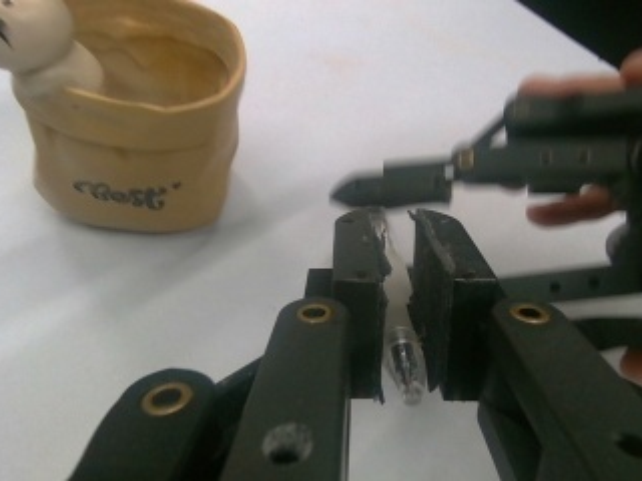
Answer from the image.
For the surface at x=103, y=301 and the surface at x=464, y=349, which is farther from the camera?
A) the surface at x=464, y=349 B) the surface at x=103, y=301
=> B)
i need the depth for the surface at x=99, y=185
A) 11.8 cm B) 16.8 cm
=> B)
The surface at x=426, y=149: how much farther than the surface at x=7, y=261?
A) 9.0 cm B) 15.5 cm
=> A)
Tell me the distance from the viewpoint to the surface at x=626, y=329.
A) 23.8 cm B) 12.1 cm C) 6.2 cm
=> B)
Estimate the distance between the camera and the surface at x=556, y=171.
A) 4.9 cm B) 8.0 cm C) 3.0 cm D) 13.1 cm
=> D)
